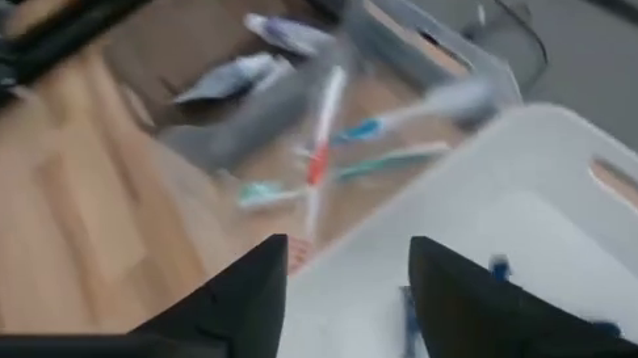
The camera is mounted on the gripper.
**Question:** How far does the camera sit from the spot at pixel column 71, row 167, in centimeters?
**Answer:** 40.9

**Question:** Distance of the spot at pixel column 628, row 239 from the lens, in centimeters?
**Answer:** 22.6

**Question:** Work out how far the spot at pixel column 71, row 167 is from the white bin at pixel column 557, row 202. I need it in centimeters.
**Answer:** 41.6

